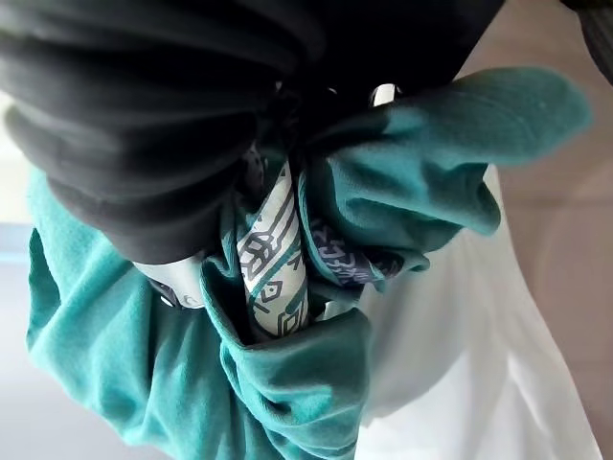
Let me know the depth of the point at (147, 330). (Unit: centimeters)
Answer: It's about 10.2 centimeters away.
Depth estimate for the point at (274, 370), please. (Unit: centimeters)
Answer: It's roughly 7.2 centimeters from the lens.
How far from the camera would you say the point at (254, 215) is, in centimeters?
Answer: 6.1 centimeters.
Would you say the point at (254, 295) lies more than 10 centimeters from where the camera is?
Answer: No.
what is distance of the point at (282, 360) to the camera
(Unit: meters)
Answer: Approximately 0.072 meters.
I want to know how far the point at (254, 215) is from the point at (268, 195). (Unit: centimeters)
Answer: They're about 0.5 centimeters apart.
